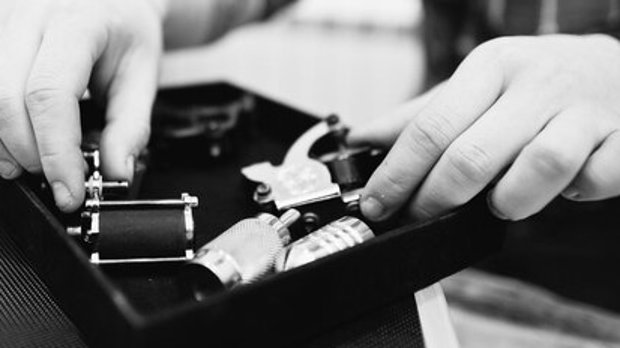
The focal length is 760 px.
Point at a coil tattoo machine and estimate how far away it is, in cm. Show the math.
Position in the image: (316, 170)
Edges: (252, 189), (380, 149)
Size in the image = √((380 − 252)² + (189 − 149)²) = 134 px
Real size ≈ 7.5 cm
Depth = focal length × real size ÷ size in the image = 760 × 7.5 ÷ 134 = 42.5 cm
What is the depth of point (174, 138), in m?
0.476
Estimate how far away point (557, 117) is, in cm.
38.9
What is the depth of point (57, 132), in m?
0.391
